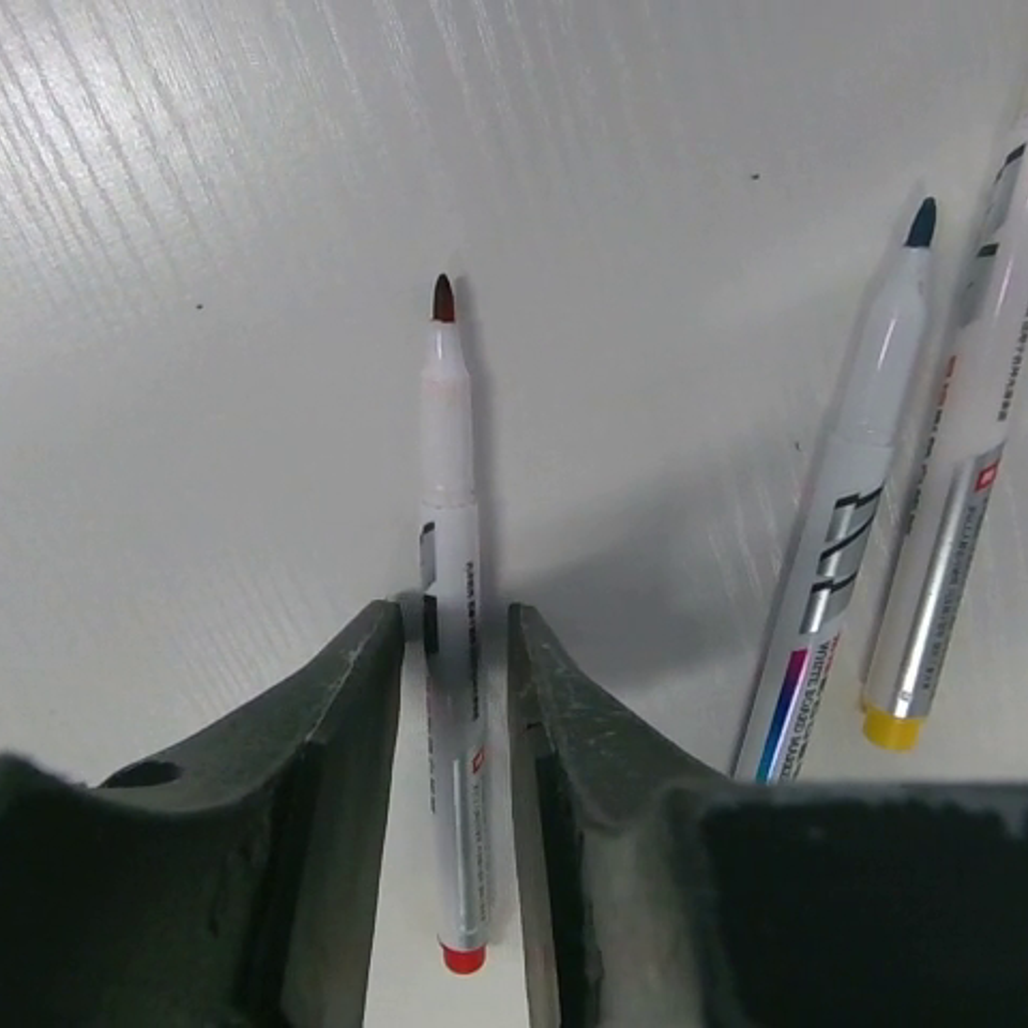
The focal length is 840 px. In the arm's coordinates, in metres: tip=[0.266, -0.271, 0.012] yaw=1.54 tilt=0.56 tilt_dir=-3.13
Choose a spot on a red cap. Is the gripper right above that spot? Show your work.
Red cap: pixel (463, 962)
Where the gripper would land: (495, 625)
Error right in the picture ≈ -0.007 m
Error up in the picture ≈ -0.073 m
Picture right, in the arm's axes = (cos(yaw), sin(yaw)) = (cos(1.54), sin(1.54)) = (0.031, 1.000)
Picture up, in the arm's axes = (-sin(yaw), cos(yaw)) = (-1.000, 0.031)
Move = error right × picture right + error up × picture up = -0.007 × (0.031, 1.000) + (-0.073) × (-1.000, 0.031) = (0.073, -0.009) m
Goal = tip + move = (0.266, -0.271) + (0.073, -0.009) = (0.339, -0.280) m
Distance to move = √(0.073² + (-0.009)²) = 0.074 m
Lined up (within 0.02 m)? 0.074 ≥ 0.02, so no
